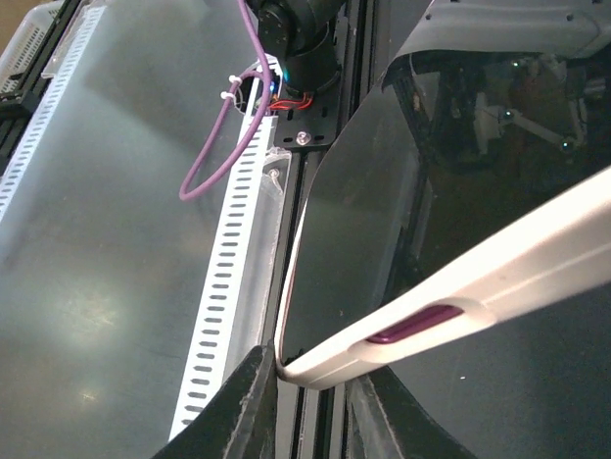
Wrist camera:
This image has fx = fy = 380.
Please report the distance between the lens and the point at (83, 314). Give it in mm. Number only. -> 403
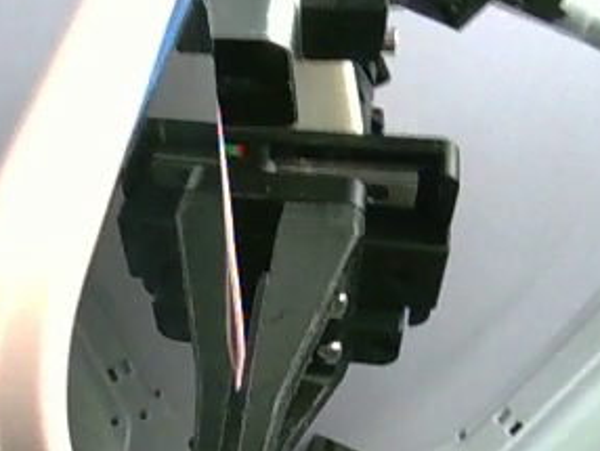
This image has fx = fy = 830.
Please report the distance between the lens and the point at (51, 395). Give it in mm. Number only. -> 62
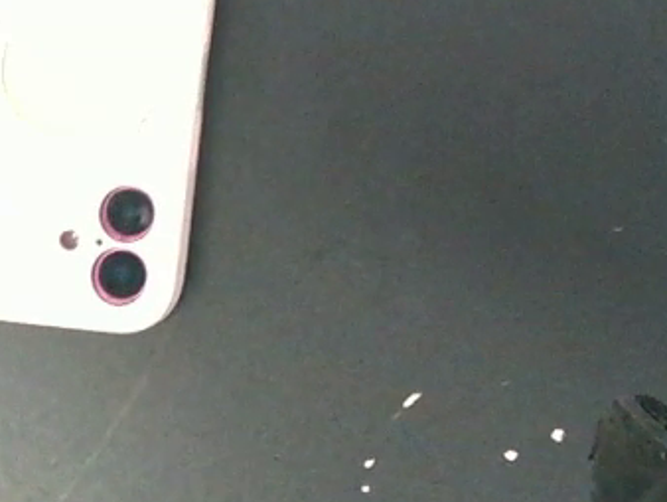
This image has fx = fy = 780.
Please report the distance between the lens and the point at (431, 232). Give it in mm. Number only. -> 226
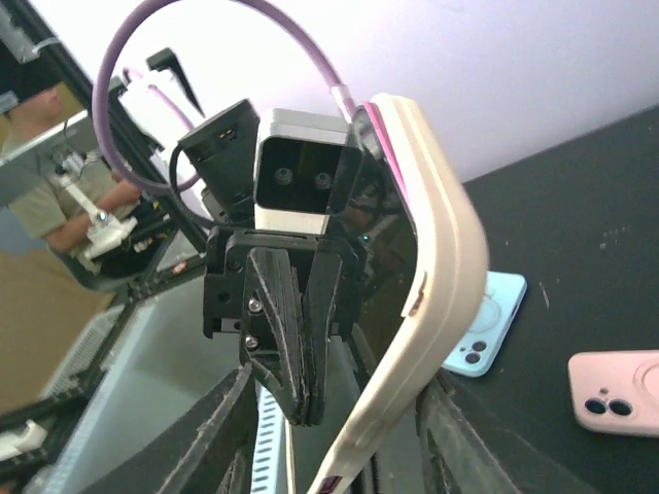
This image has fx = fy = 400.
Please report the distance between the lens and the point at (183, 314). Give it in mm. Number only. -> 835
